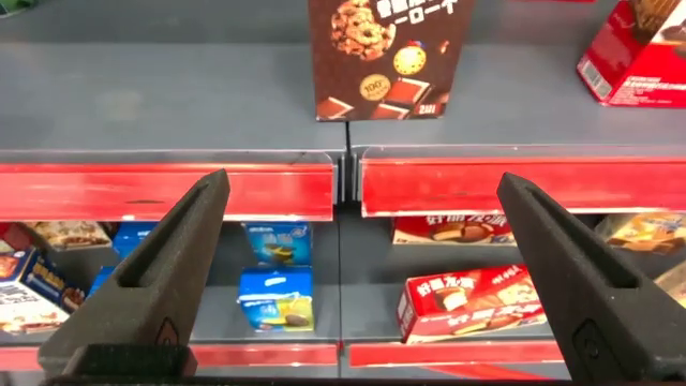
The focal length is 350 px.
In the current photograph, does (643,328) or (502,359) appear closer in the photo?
(643,328)

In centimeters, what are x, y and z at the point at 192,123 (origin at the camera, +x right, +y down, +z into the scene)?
(-10.6, -4.9, 24.8)

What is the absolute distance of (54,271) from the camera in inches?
19.44

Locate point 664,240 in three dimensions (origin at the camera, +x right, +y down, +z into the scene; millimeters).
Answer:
(576, 87, 620)

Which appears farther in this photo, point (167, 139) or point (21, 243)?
point (21, 243)

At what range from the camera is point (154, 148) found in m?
0.233

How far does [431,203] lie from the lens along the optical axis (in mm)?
244

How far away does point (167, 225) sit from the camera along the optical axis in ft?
0.299

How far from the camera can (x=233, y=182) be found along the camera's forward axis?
235 mm

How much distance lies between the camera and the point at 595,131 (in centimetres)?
24.5

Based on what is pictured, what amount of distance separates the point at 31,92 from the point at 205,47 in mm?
136

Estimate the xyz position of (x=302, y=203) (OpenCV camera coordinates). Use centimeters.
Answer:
(-2.7, 0.8, 24.6)

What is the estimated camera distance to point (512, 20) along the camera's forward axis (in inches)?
13.47

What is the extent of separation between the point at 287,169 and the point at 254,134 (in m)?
0.036

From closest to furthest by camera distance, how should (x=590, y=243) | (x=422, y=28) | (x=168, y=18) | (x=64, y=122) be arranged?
(x=590, y=243), (x=422, y=28), (x=64, y=122), (x=168, y=18)

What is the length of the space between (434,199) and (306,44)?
0.604 feet

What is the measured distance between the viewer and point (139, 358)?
0.197ft

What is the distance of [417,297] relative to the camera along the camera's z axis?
0.484 m

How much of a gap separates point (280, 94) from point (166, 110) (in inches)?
3.30

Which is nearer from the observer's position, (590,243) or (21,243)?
(590,243)

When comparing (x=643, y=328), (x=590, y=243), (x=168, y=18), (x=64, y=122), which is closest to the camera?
(x=643, y=328)

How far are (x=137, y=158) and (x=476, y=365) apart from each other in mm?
579

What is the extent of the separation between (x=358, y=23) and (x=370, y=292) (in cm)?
48.0
